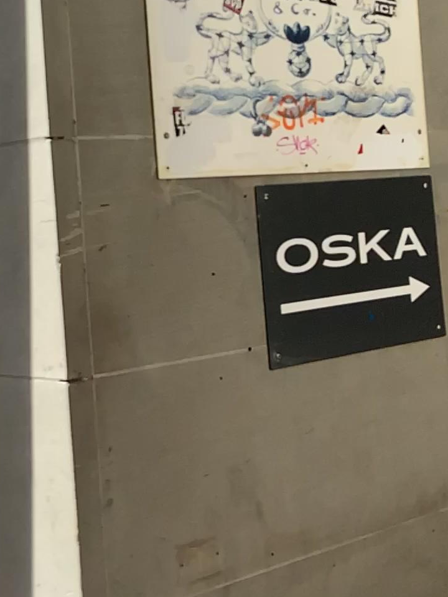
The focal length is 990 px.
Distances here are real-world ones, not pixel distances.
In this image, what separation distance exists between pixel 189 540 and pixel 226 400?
0.94 ft

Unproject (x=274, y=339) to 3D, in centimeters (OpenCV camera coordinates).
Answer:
(11, 9, 218)

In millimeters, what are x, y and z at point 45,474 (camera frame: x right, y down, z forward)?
(-341, 334, 1940)

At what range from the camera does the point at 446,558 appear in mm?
2522

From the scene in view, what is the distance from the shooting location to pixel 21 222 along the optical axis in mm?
1940

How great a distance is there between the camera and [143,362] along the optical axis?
1986 mm

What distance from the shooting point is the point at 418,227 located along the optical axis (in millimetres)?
2444

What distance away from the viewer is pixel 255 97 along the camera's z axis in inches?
83.8

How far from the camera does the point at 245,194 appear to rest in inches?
83.6

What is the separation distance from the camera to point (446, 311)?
2.51m

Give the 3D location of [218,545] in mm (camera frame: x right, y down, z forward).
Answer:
(-13, 500, 2102)

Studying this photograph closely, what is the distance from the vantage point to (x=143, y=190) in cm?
197

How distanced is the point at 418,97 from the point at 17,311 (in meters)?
1.13

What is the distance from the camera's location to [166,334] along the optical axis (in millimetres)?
2016
